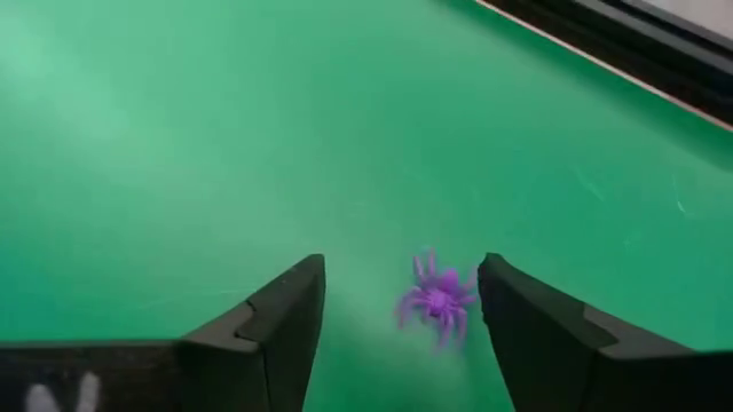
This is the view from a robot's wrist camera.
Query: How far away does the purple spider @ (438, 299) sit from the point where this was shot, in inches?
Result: 4.9
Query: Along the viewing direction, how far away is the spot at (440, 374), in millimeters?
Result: 114
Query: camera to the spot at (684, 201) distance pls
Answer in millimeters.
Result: 136
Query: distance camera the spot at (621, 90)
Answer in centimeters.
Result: 15.8
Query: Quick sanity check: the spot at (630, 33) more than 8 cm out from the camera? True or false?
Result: True
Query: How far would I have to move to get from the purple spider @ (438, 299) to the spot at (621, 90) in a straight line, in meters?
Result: 0.123
